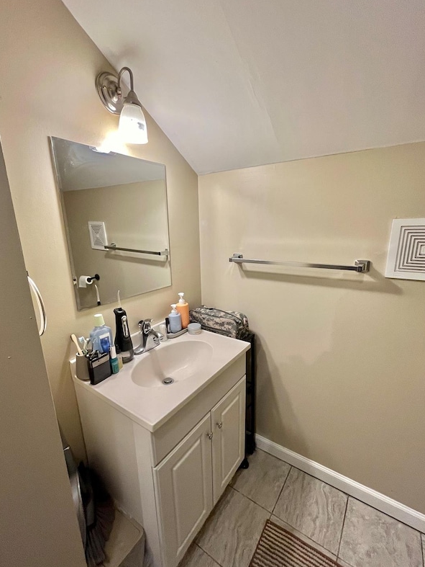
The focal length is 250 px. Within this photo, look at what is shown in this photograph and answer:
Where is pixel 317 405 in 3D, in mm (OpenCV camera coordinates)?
(581, 676, 1342)

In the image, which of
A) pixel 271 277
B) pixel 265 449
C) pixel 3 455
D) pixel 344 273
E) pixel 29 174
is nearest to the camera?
pixel 3 455

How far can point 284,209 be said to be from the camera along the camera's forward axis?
1240 millimetres

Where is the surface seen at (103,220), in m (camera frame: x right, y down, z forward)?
(-0.48, -0.28, 1.12)

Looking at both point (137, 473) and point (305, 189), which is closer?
point (137, 473)

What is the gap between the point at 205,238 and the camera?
1.56 metres

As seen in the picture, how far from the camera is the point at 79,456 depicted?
3.68ft

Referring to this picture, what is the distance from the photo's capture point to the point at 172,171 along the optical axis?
135cm

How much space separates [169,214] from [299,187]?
0.68 meters

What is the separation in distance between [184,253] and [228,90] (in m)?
0.80

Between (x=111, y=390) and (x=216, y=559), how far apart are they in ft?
3.06

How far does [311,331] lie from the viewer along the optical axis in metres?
1.28

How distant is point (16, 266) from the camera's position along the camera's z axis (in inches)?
19.8

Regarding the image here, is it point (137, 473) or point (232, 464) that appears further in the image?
point (232, 464)

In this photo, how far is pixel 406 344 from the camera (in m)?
1.05

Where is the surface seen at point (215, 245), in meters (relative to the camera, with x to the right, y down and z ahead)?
(0.02, -0.23, 1.52)

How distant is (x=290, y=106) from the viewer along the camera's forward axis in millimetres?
987

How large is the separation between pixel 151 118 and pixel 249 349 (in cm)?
130

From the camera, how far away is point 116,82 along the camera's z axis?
3.41 ft

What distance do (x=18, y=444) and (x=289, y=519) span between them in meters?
1.37

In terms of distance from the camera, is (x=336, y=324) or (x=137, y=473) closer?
(x=137, y=473)

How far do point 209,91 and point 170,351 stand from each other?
1.18 m

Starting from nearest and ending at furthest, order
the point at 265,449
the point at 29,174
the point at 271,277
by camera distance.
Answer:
the point at 29,174
the point at 271,277
the point at 265,449
